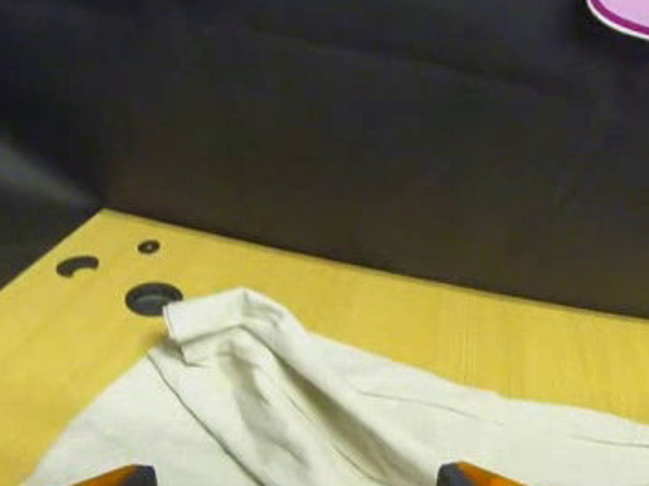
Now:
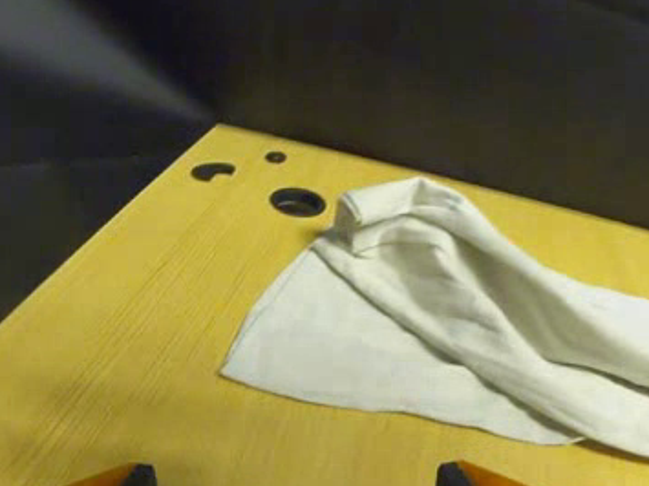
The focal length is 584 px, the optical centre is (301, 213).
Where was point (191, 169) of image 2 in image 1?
[57, 263]
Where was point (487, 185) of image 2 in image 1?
[376, 267]
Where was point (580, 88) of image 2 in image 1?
[450, 162]
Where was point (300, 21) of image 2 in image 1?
[141, 107]
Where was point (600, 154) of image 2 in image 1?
[489, 231]
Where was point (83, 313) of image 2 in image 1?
out of view
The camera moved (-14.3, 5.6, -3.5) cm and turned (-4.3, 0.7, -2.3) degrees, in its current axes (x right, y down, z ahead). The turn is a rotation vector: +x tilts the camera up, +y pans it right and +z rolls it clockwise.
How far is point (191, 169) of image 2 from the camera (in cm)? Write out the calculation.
Match in image 1: (57, 263)
Lens distortion: too large to triangulate
Depth ≈ 59.3 cm
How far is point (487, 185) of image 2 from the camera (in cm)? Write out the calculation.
Match in image 1: (376, 267)
Lens distortion: too large to triangulate
Depth ≈ 61.8 cm
